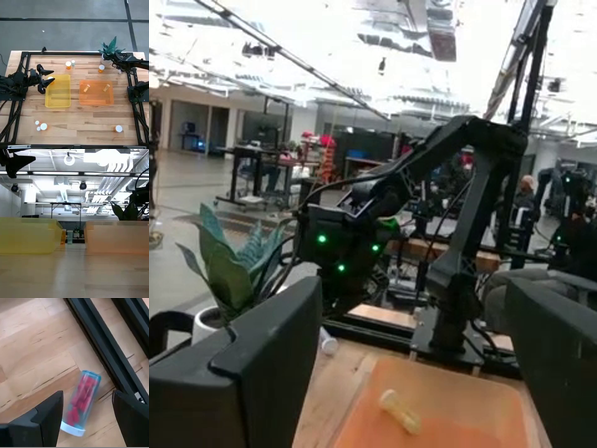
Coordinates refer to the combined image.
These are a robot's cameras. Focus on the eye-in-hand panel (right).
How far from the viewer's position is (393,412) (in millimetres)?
536

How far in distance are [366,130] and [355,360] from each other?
4.953 meters

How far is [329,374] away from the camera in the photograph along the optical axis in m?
0.634

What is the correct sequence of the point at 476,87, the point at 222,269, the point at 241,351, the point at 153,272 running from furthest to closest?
the point at 476,87 → the point at 153,272 → the point at 222,269 → the point at 241,351

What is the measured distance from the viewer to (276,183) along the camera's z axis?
5.544m

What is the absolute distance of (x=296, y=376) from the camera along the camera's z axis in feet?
0.277

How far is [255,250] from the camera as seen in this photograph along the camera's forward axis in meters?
0.581

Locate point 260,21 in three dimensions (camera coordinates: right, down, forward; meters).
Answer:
(-1.436, -2.581, 5.168)

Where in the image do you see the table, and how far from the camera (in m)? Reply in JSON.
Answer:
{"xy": [326, 405], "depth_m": 0.553}

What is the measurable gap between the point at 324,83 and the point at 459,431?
5.332 meters

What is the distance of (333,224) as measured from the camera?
1.828 feet

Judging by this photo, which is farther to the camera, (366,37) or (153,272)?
(366,37)

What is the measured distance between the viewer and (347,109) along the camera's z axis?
5451 millimetres

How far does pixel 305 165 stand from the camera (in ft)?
17.822

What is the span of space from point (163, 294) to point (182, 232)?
163.7 cm

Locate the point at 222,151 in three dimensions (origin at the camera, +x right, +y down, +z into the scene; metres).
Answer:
(-2.051, -0.997, 5.569)

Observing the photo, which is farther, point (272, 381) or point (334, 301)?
point (334, 301)

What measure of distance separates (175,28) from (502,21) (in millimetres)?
4099
